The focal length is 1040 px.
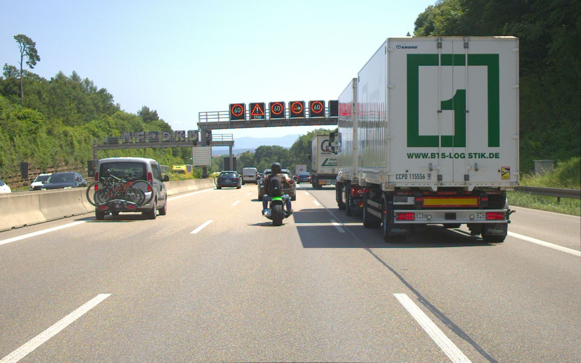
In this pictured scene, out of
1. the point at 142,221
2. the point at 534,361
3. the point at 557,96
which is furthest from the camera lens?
the point at 557,96

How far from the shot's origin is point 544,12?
75.5m

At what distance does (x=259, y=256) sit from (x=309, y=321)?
7579mm

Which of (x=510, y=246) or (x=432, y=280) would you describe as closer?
(x=432, y=280)

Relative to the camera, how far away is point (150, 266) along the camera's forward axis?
15849 mm

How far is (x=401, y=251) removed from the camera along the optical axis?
19.0m

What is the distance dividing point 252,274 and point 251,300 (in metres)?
3.00

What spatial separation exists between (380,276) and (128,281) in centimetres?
351

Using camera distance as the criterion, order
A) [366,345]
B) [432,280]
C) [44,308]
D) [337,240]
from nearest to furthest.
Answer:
[366,345], [44,308], [432,280], [337,240]

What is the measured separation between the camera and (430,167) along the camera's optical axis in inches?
763

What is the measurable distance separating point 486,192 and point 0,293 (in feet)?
34.1

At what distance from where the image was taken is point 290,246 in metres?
20.2

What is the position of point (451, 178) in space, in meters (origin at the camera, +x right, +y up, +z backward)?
(3.05, -0.01, -19.38)

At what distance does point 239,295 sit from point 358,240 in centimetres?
927

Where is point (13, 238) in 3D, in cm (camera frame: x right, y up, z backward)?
(-588, -130, -2215)

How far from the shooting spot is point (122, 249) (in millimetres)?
19143

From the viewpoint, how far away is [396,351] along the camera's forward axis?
858 centimetres

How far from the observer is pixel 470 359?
8.31 metres

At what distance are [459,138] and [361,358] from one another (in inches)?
460

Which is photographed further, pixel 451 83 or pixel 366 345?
pixel 451 83

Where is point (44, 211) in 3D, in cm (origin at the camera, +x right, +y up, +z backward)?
(-665, -91, -2827)

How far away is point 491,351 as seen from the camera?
863 centimetres
